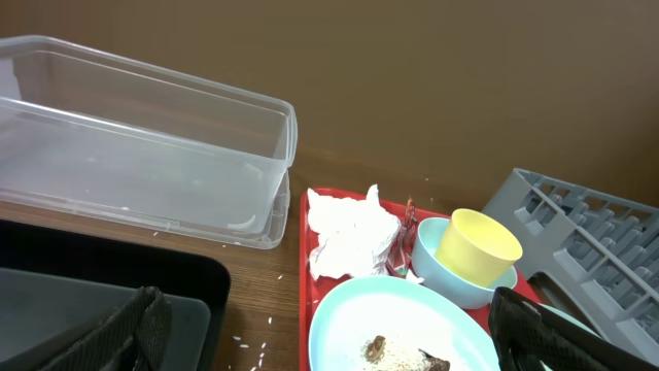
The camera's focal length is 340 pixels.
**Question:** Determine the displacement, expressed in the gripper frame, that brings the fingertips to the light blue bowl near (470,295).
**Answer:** Right: 14.4 centimeters, down: 17.9 centimeters and forward: 18.7 centimeters

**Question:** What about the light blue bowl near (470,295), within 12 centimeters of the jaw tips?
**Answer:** No

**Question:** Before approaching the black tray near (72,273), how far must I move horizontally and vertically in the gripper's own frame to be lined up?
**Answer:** Left: 20.1 centimeters and down: 10.3 centimeters

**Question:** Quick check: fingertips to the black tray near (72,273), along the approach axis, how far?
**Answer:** 13.1 centimeters

